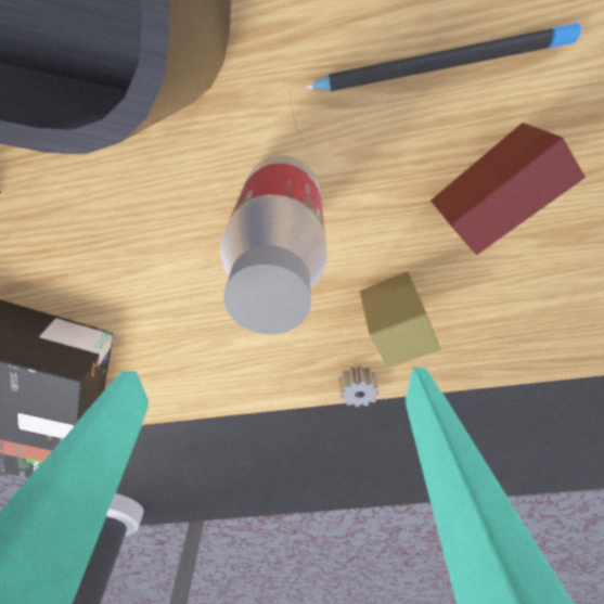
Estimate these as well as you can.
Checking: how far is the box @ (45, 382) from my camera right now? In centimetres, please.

22.6 centimetres, roughly.

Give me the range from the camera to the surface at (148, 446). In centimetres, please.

Its depth is about 36.4 centimetres.

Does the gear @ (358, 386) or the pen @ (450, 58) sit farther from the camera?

The gear is the farther one.

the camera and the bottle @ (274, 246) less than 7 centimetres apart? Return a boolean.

false

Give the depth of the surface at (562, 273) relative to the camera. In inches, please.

It's roughly 9.1 inches from the lens.

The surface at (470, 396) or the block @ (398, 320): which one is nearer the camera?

The block @ (398, 320) is nearer the lens.

